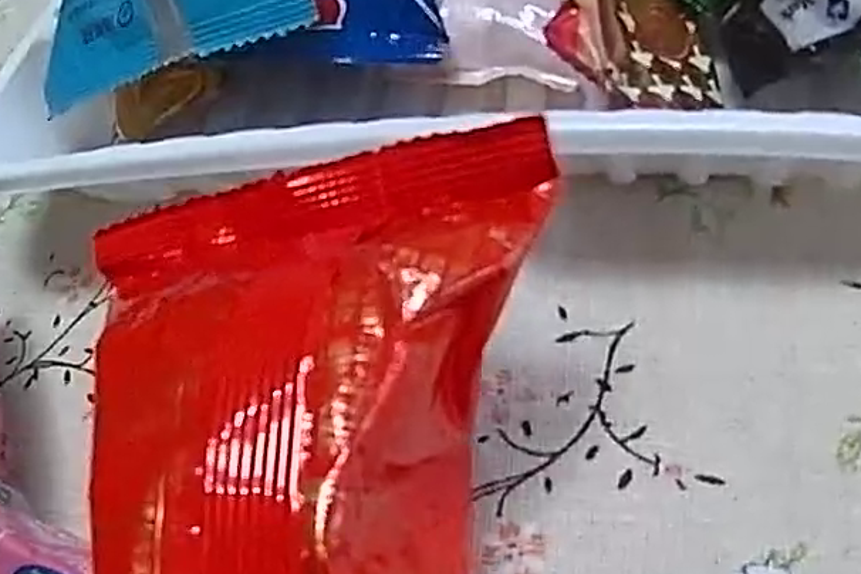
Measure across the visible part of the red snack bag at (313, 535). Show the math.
Actual size ≈ 4.6 cm
Edge pixels: (90, 530), (473, 539)
Size in the image = √((473 − 90)² + (539 − 530)²) = 383 px
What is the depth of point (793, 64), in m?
0.14
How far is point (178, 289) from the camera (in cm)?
11.7
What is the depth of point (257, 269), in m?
0.11
